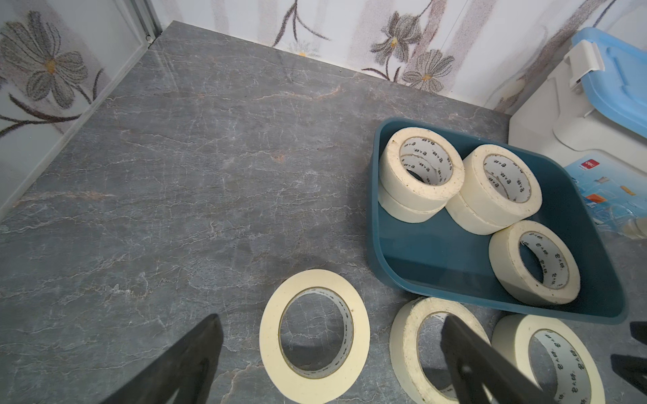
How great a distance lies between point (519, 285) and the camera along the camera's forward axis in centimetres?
31.9

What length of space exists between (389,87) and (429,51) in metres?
0.098

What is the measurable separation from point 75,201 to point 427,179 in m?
0.493

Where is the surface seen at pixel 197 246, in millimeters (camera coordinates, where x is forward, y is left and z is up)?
(282, 164, -55)

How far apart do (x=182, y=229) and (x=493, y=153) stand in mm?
461

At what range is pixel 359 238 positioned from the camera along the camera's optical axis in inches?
12.98

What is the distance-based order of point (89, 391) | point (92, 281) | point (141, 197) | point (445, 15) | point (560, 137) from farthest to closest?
point (445, 15)
point (560, 137)
point (141, 197)
point (92, 281)
point (89, 391)

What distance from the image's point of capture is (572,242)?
0.360m

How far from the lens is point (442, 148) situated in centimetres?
33.5

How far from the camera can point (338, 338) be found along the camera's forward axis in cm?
26.7

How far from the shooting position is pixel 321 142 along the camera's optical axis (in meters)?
0.398

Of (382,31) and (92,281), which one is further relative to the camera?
(382,31)

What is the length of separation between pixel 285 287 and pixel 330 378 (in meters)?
0.091

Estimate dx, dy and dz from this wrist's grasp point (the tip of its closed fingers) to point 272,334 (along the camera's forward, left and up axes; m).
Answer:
(0.129, 0.057, -0.075)

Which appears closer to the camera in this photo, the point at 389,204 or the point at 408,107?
the point at 389,204

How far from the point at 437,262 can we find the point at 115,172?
464 mm

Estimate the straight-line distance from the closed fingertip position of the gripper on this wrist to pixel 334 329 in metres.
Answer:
0.199

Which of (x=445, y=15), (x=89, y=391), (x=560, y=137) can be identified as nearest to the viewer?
(x=89, y=391)

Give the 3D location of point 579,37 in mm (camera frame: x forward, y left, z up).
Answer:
(392, -436, 266)

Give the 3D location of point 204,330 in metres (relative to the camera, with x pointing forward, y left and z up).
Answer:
(0.091, 0.050, -0.049)

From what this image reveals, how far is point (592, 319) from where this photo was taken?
266 millimetres

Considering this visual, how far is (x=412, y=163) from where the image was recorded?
0.385 m

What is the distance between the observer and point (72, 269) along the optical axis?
0.246 metres

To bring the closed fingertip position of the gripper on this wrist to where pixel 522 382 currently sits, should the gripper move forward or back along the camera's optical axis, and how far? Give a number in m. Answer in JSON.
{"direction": "back", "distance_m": 0.035}

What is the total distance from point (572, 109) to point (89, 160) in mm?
704

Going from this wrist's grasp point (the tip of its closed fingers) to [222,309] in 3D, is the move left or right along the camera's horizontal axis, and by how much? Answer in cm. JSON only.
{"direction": "left", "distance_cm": 12.2}

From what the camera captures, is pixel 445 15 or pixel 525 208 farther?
pixel 445 15
